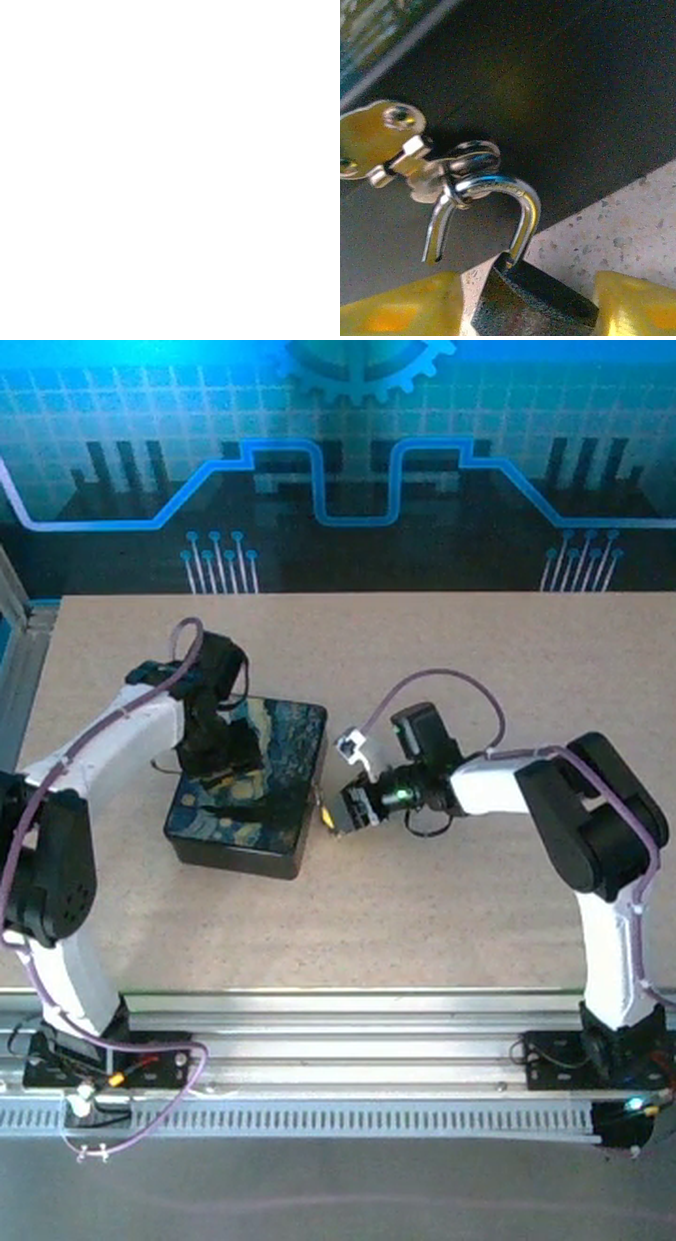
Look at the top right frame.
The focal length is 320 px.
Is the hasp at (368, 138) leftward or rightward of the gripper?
left

